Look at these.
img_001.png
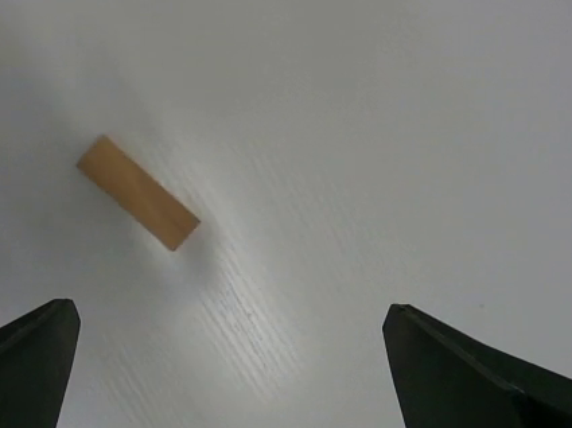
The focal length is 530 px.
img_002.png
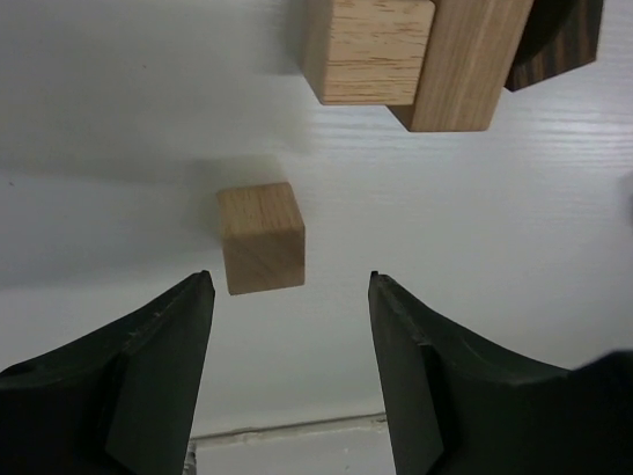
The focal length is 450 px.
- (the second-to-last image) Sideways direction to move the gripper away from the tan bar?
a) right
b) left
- a)
